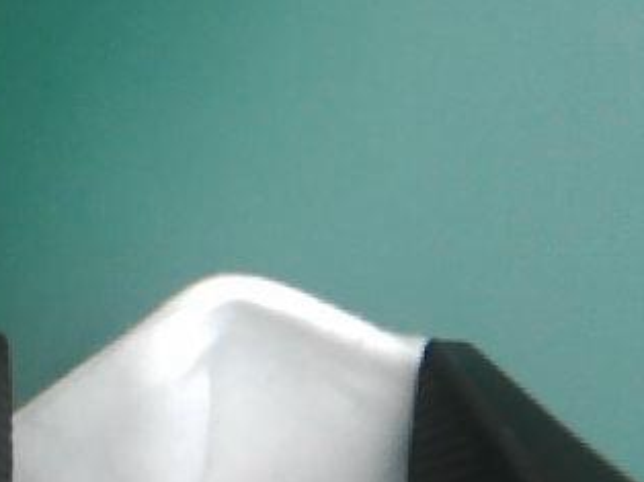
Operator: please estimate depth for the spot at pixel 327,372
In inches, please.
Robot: It's 5.4 inches away.
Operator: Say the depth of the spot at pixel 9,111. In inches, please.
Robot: Somewhere near 6.5 inches.
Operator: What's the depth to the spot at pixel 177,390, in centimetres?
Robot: Somewhere near 13.4 centimetres.
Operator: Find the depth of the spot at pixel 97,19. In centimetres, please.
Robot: Maybe 17.0 centimetres.
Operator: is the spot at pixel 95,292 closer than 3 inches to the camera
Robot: no
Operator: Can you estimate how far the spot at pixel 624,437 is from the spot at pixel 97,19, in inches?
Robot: Roughly 4.2 inches.
